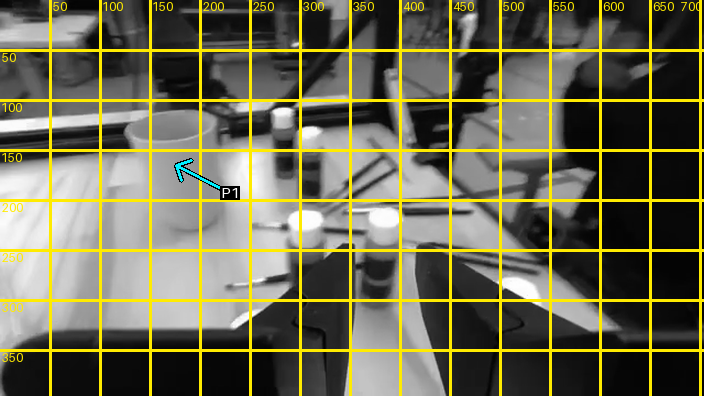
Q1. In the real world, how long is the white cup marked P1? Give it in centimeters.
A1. 13.5 centimetres.

